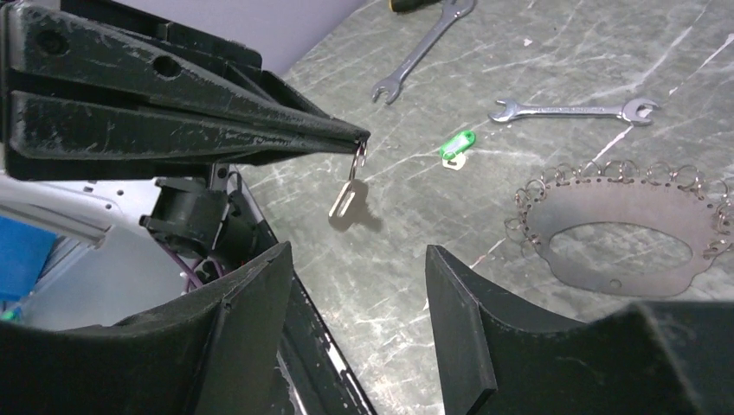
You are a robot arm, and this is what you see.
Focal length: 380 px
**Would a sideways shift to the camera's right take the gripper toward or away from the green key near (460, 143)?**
Toward

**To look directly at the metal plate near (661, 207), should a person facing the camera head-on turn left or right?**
Left

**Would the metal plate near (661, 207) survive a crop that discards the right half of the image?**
No

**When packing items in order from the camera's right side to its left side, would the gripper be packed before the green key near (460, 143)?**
No

